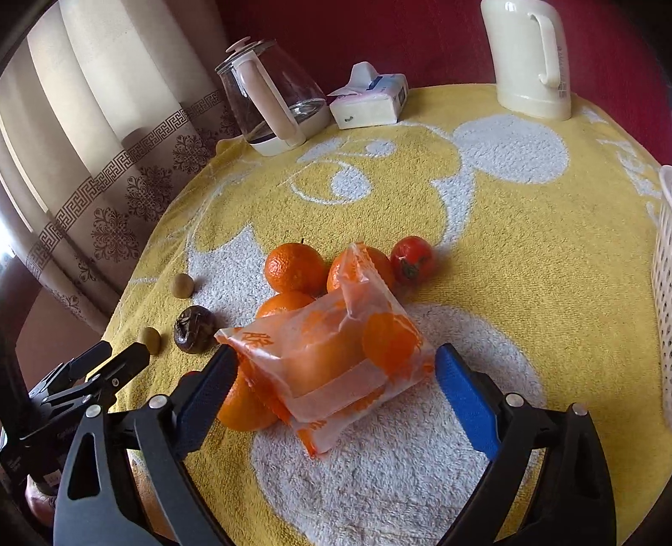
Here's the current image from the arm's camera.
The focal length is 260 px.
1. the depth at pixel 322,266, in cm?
16.8 cm, roughly.
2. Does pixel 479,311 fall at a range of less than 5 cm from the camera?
No.
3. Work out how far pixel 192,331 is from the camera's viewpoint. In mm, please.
It's roughly 171 mm from the lens.
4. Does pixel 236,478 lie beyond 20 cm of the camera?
No.
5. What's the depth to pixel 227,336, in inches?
The depth is 4.2 in.
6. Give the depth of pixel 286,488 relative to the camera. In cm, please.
Maybe 9.8 cm.
